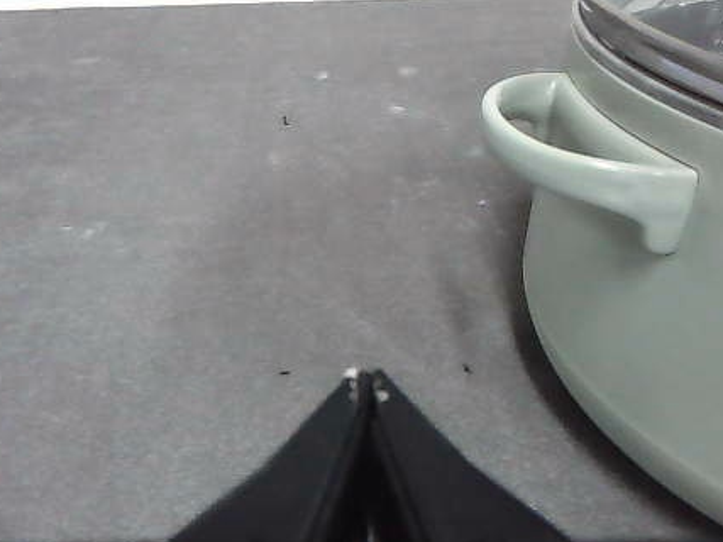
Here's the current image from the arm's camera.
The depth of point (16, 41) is 63.0 centimeters.
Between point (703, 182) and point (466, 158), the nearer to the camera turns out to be point (703, 182).
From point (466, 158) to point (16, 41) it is 40.6 centimeters.
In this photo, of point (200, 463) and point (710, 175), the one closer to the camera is point (710, 175).
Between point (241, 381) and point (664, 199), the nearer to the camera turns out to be point (664, 199).
